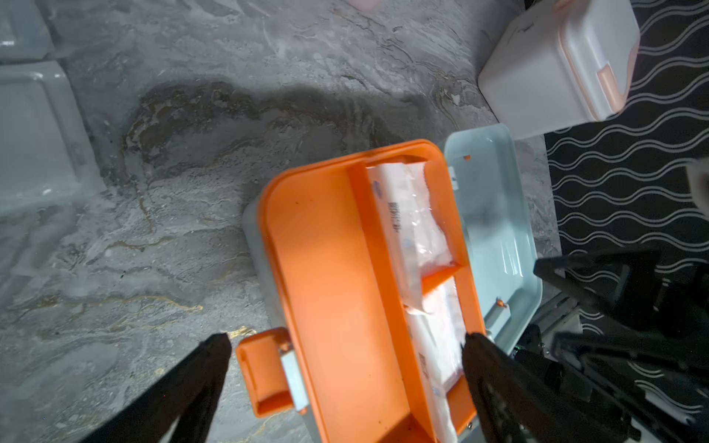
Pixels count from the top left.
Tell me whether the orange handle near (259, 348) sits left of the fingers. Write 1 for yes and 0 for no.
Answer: 1
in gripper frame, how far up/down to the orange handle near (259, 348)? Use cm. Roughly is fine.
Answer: Move 5 centimeters down.
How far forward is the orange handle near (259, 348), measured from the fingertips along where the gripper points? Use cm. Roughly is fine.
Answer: 4 centimeters along the approach axis.
